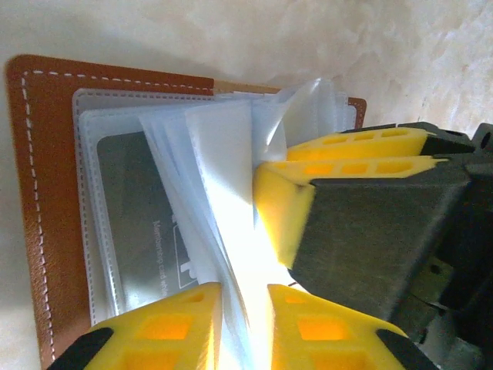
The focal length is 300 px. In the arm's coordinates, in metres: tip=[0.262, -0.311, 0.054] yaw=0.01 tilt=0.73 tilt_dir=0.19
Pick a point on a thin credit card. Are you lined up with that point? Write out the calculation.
Thin credit card: at (155, 266)
Going straight down, the gripper lands at: (207, 270)
Gap right in the image ≈ -0.015 m
Gap up in the image ≈ 0.003 m
Image right, in the arm's axes = (cos(yaw), sin(yaw)) = (cos(0.01), sin(0.01)) = (1.000, 0.010)
Image up, in the arm's axes = (-sin(yaw), cos(yaw)) = (-0.010, 1.000)
Move = gap right × image right + gap up × image up = -0.015 × (1.000, 0.010) + 0.003 × (-0.010, 1.000) = (-0.015, 0.003) m
Goal = tip + move = (0.262, -0.311) + (-0.015, 0.003) = (0.247, -0.308) m
Length of the move = √((-0.015)² + 0.003²) = 0.015 m
Lined up (within 0.02 m)? 0.015 < 0.02, so yes
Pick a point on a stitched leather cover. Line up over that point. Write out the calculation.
Stitched leather cover: at (43, 84)
Going straight down, the gripper lands at: (207, 270)
Gap right in the image ≈ -0.036 m
Gap up in the image ≈ 0.062 m
Image right, in the arm's axes = (cos(yaw), sin(yaw)) = (cos(0.01), sin(0.01)) = (1.000, 0.010)
Image up, in the arm's axes = (-sin(yaw), cos(yaw)) = (-0.010, 1.000)
Move = gap right × image right + gap up × image up = -0.036 × (1.000, 0.010) + 0.062 × (-0.010, 1.000) = (-0.037, 0.062) m
Goal = tip + move = (0.262, -0.311) + (-0.037, 0.062) = (0.225, -0.249) m
Length of the move = √((-0.037)² + 0.062²) = 0.072 m
Lined up already (within 0.02 m)? 0.072 ≥ 0.02, so no
